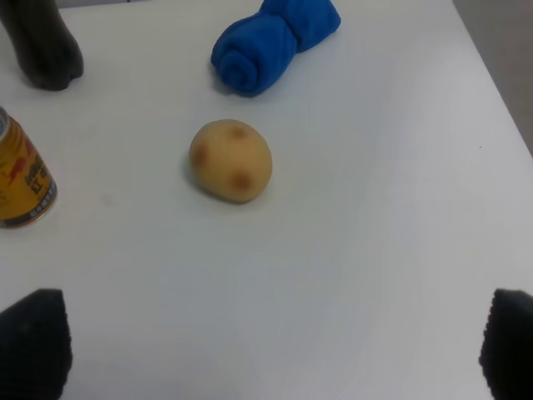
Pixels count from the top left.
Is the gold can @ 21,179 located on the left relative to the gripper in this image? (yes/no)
yes
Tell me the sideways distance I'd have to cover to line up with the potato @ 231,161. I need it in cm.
3.0 cm left
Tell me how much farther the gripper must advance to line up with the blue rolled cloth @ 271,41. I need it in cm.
41.6 cm
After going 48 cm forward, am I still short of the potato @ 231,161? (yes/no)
no
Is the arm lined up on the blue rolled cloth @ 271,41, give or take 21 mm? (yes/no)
no
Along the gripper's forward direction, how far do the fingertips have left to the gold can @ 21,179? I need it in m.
0.273 m
